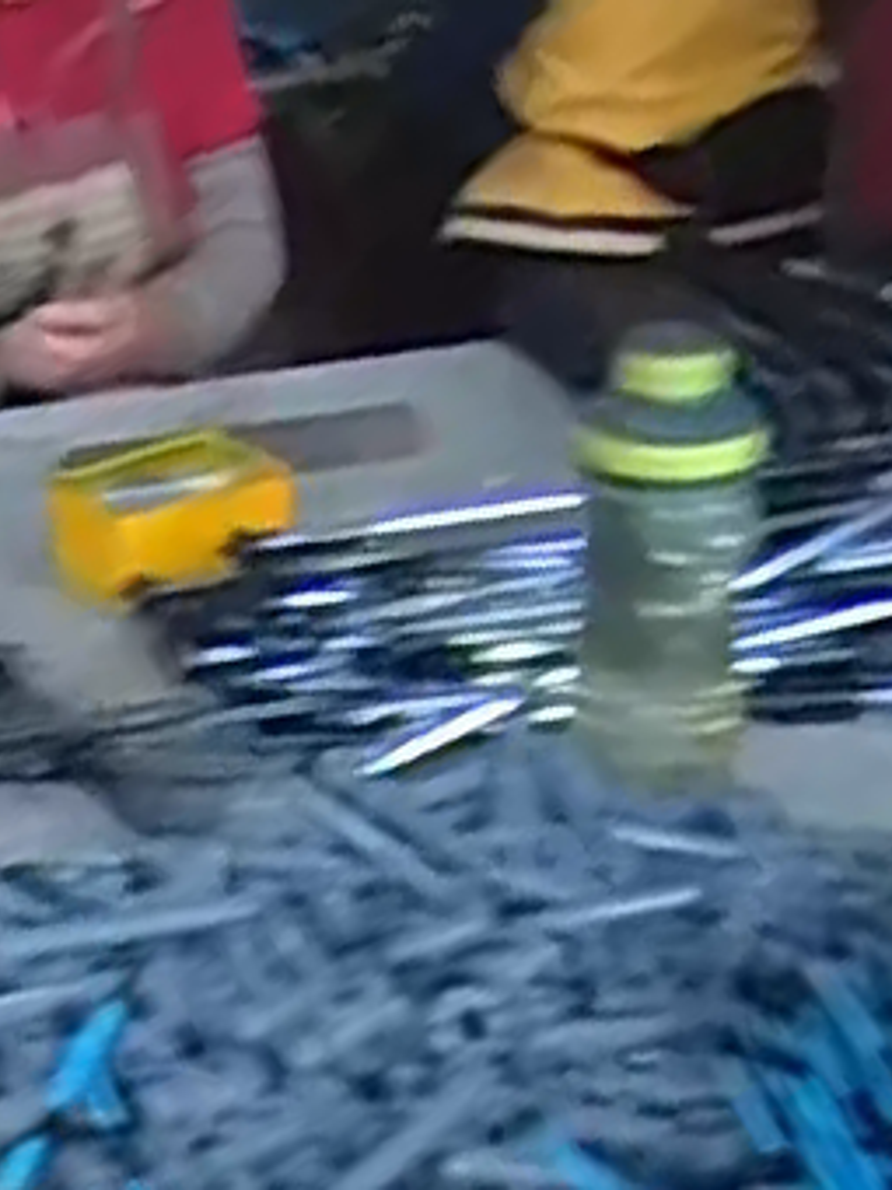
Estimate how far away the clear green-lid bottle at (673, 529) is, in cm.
84.6
